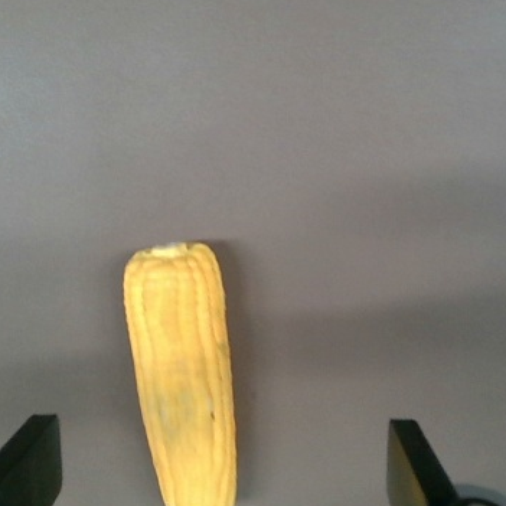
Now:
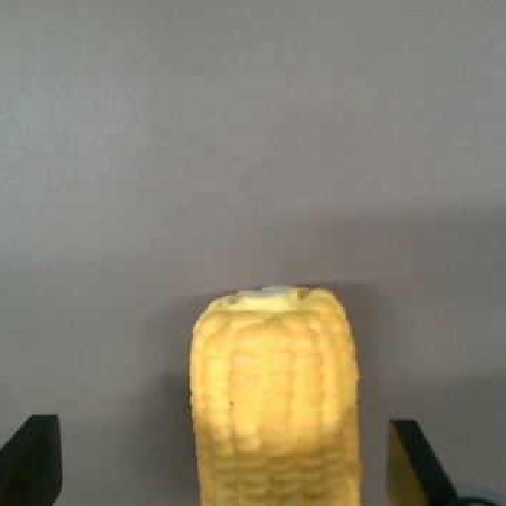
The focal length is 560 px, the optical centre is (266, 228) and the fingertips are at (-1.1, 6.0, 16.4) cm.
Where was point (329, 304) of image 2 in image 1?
[204, 252]
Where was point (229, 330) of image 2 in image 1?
[142, 269]
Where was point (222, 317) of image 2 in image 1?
[139, 261]
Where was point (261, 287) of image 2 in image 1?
[166, 242]
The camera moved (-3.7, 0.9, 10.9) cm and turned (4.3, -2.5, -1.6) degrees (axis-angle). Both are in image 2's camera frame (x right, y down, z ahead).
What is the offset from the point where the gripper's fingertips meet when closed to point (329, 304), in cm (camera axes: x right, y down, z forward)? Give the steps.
Match in image 1: (204, 252)
Lens distortion: small
With the camera's turn undone = (204, 252) rotated by (-4.3, 2.5, 1.6) degrees = (227, 293)
Shift in x = 227 - 329 = -102 px
Pixels from centre = 227 - 266 = -39 px
Depth = (focal length * move right - pixels from centre * move ahead) / shift = (560 * (-3.7) - (-39) * 10.9) / (-102) = (-2072 - (-425.1)) / (-102) = -1646.9 / (-102) = 16.1 cm
Right of the camera = (x - centre x) * depth / focal length = (329 - 266) * 16.1 / 560 = 1.8 cm
Down from the camera = (y - centre y) * depth / focal length = (304 - 228) * 16.1 / 560 = 2.2 cm
Offset = (right, down, depth) - fingertips = (1.8, 2.2, 16.1) - (-1.1, 6.0, 16.4) = (2.9, -3.8, -0.3) cm
Would closing now pinch that exact spot? no
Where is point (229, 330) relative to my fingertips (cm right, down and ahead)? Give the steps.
Match in image 1: (142, 269)
Lens distortion: small
With the camera's turn undone = (142, 269) rotated by (-4.3, 2.5, 1.6) degrees = (165, 308)
Shift in x = 165 - 229 = -64 px
Pixels from centre = 165 - 266 = -101 px
Depth = (focal length * move right - pixels from centre * move ahead) / shift = (560 * (-3.7) - (-101) * 10.9) / (-64) = (-2072 - (-1100.9)) / (-64) = -971.1 / (-64) = 15.2 cm
Right of the camera = (x - centre x) * depth / focal length = (229 - 266) * 15.2 / 560 = -1.0 cm
Down from the camera = (y - centre y) * depth / focal length = (330 - 228) * 15.2 / 560 = 2.8 cm
Offset = (right, down, depth) - fingertips = (-1.0, 2.8, 15.2) - (-1.1, 6.0, 16.4) = (0.1, -3.2, -1.2) cm
Would closing now pinch that exact spot? no
